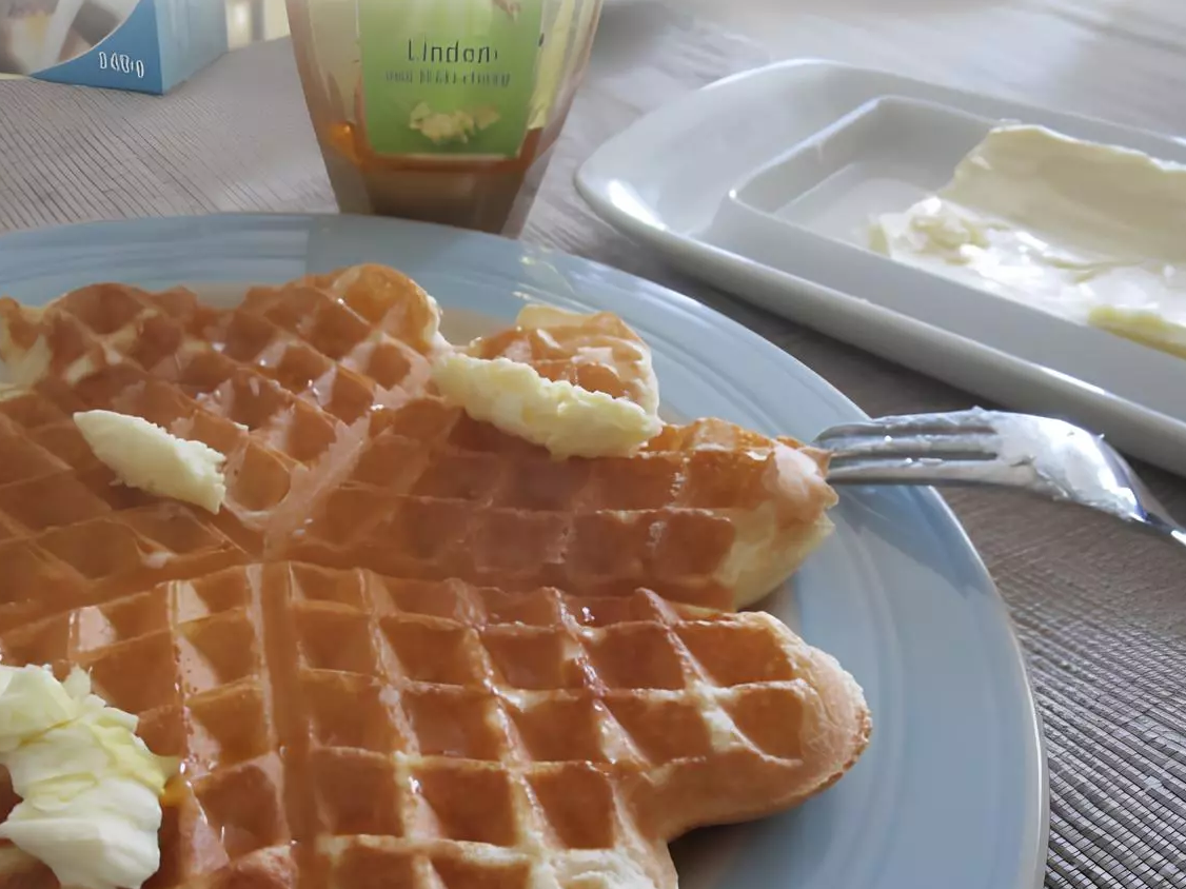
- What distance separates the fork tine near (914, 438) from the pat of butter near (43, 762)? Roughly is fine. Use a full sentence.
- Going straight from the fork tine near (914, 438) to the pat of butter near (43, 762) covers 166 millimeters.
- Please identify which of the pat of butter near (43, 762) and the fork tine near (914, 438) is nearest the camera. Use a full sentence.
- Of the two, the pat of butter near (43, 762) and the fork tine near (914, 438), the one nearest the camera is the pat of butter.
